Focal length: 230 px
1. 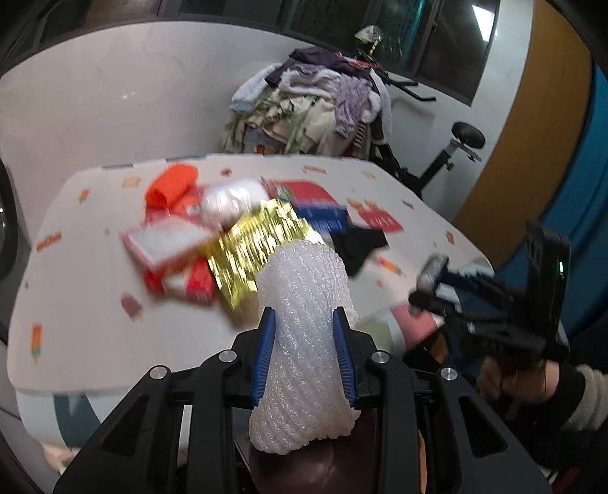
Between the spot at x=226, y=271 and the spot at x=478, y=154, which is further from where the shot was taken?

the spot at x=478, y=154

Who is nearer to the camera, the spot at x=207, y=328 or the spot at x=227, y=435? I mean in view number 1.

the spot at x=227, y=435

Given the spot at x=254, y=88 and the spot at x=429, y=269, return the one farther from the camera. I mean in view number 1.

the spot at x=254, y=88

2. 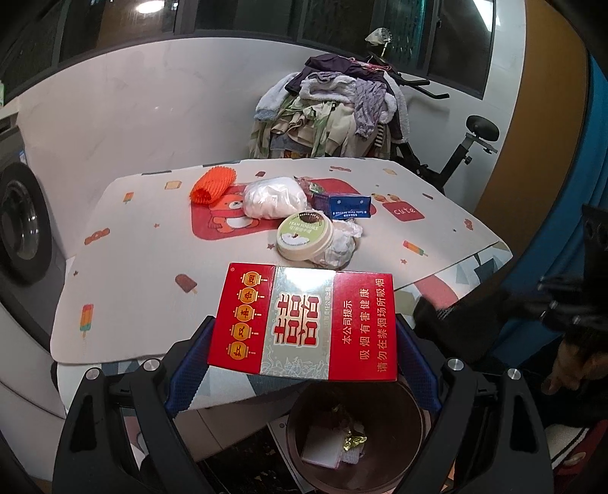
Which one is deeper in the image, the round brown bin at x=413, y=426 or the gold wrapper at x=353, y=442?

the gold wrapper

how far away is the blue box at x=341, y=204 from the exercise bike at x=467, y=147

111.4 centimetres

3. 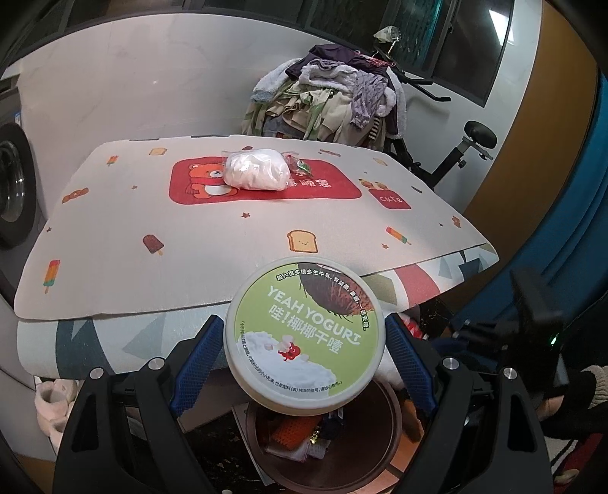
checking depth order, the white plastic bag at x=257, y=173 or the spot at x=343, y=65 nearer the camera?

the white plastic bag at x=257, y=173

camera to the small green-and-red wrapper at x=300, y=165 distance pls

44.3 centimetres

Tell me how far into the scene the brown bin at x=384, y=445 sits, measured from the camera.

29.8 centimetres

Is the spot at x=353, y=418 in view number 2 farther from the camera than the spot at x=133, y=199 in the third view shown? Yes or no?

yes

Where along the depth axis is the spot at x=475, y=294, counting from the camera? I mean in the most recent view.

85.1 centimetres

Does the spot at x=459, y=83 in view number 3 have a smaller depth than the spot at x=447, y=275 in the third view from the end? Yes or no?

no

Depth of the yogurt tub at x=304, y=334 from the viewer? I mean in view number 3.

10.6 centimetres

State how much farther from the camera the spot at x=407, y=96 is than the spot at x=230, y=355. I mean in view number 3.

118.9 centimetres

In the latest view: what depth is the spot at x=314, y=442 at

40.5 centimetres

